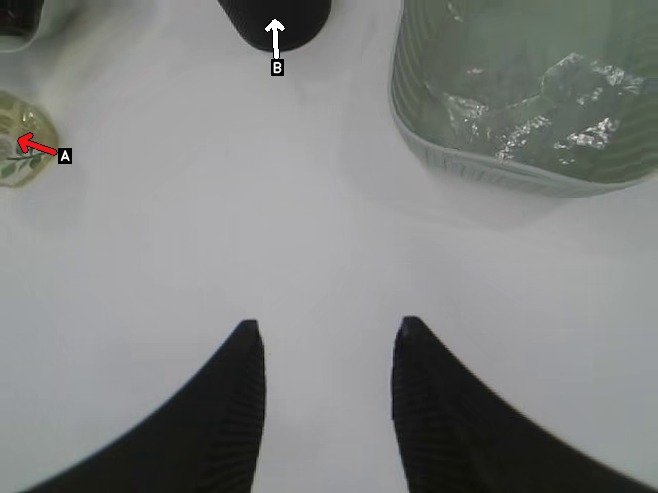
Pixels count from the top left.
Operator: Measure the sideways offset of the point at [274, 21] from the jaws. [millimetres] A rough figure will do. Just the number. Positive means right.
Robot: -29
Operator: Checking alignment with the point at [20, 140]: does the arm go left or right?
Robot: left
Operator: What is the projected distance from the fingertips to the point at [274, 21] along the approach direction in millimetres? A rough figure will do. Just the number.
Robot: 266
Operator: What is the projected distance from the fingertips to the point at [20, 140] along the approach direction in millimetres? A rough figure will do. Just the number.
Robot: 264
